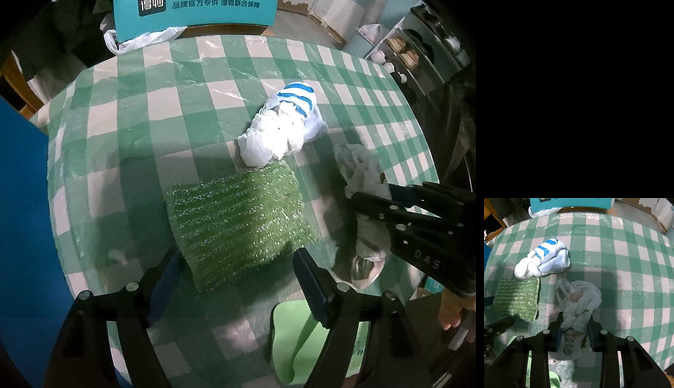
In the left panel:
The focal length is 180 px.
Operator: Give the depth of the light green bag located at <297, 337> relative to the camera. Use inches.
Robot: 4.6
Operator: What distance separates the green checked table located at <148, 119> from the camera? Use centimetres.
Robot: 12.9
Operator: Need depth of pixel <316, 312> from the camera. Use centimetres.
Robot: 6.9
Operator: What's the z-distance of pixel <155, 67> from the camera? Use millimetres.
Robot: 132
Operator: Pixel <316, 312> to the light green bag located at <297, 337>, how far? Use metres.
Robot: 0.081
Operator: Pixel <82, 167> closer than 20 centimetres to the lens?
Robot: Yes
